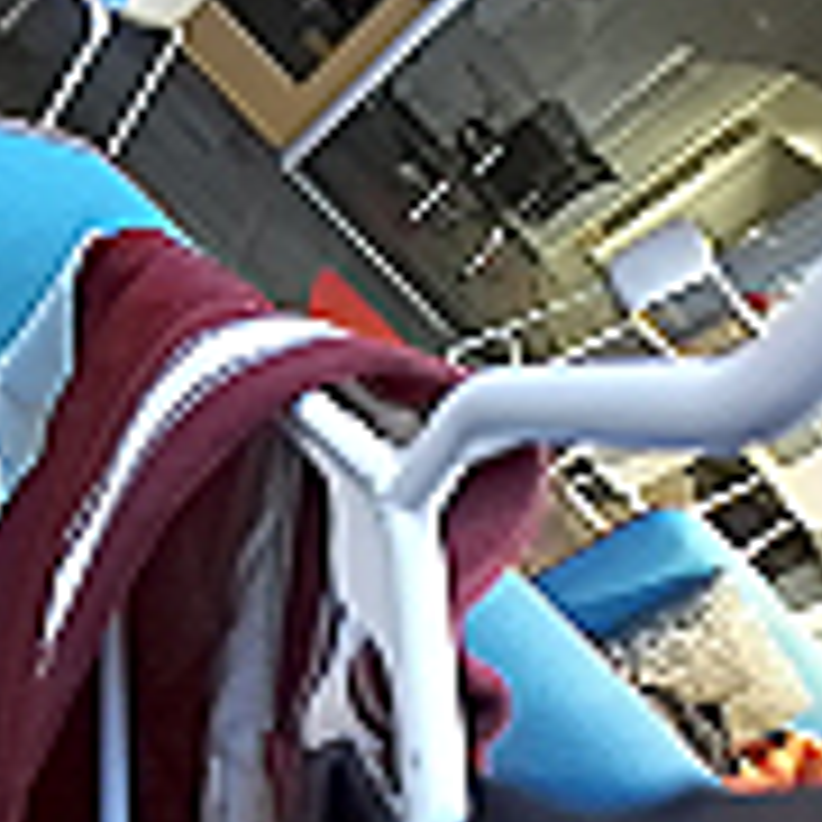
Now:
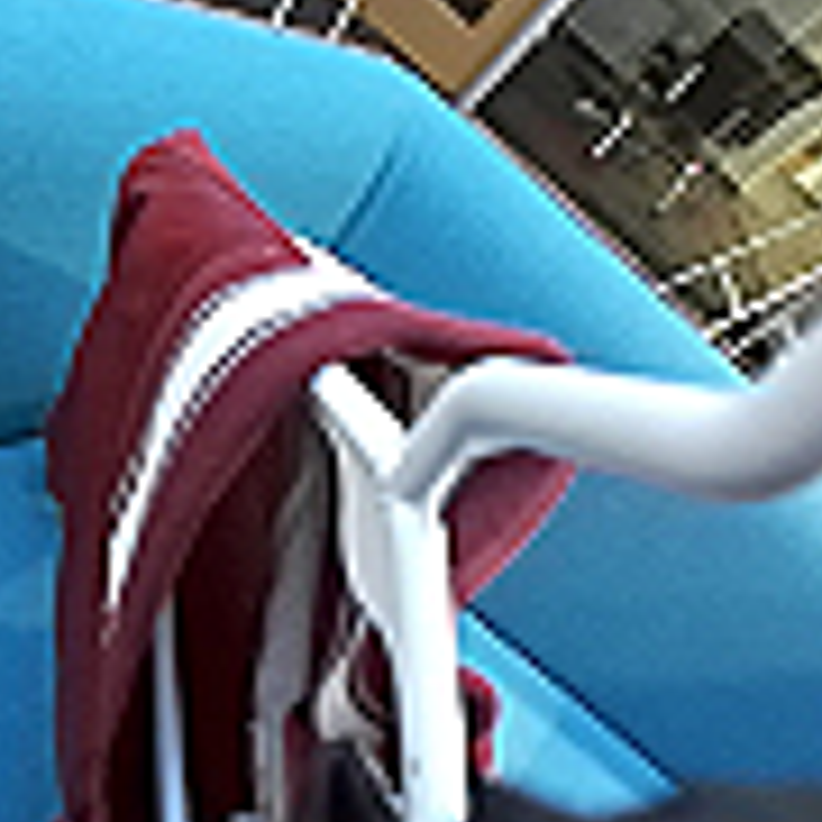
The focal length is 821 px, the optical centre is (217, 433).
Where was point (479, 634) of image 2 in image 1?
hidden
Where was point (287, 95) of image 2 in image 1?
out of view
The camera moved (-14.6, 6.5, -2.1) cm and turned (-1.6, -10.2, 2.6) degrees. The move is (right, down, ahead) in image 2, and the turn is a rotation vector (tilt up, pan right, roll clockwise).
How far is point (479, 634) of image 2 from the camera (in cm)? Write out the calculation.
In image 1: hidden, so can't triangulate
Depth by eye ≈ 90.9 cm
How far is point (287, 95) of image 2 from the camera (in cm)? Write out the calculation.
In image 1: out of view, so can't triangulate
Depth by eye ≈ 58.1 cm
